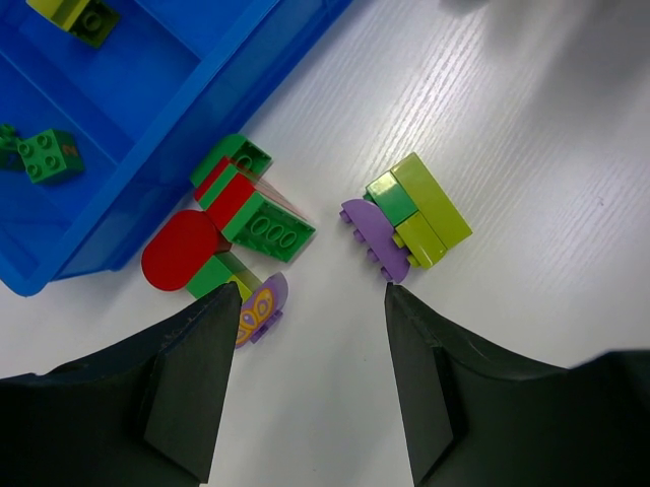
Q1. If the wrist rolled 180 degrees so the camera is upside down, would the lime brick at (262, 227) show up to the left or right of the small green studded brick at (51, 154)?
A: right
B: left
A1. B

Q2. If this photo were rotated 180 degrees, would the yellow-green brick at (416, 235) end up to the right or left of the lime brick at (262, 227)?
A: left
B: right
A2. A

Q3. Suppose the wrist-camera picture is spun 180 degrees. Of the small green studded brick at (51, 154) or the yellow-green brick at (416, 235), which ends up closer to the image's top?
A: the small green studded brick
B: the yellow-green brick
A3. B

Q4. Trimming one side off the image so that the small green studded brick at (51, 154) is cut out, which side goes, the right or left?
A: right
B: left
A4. B

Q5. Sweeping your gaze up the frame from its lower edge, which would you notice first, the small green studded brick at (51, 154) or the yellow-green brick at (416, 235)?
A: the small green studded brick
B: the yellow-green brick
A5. B

